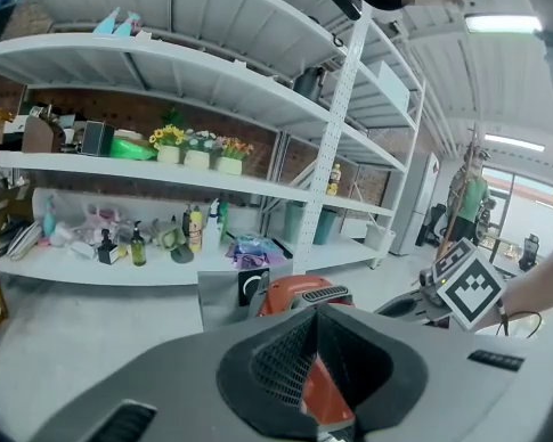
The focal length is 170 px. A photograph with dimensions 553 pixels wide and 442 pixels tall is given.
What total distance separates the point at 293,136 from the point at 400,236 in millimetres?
1922

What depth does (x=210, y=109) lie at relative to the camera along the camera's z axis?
1.105 meters

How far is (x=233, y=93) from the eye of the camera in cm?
81.6

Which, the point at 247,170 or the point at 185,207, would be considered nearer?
the point at 185,207

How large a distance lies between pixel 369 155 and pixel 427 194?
1.457m

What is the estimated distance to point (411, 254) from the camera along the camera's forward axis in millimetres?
2266

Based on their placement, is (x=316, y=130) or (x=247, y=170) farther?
(x=247, y=170)

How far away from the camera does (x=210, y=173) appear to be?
0.688m

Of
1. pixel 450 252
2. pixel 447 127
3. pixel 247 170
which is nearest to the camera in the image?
pixel 450 252

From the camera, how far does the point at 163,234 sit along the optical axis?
2.719 ft

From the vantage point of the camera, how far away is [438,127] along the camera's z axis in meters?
2.229

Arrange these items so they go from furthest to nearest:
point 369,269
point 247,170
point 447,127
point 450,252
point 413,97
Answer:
point 447,127 → point 413,97 → point 369,269 → point 247,170 → point 450,252

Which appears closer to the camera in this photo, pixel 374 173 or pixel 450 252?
pixel 450 252

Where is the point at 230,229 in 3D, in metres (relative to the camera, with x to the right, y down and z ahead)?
(-0.354, 0.065, 1.356)

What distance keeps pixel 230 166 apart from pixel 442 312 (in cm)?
97.8

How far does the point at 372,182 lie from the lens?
6.954ft

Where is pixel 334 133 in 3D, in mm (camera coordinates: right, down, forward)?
(292, -471, 827)

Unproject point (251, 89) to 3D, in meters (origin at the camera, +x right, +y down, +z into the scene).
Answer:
(-0.144, -0.618, 0.723)

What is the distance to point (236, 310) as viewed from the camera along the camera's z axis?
437 mm

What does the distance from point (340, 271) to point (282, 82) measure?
1.672 m

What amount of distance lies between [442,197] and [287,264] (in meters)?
5.594

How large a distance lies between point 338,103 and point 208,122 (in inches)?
34.48

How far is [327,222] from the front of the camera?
4.313ft
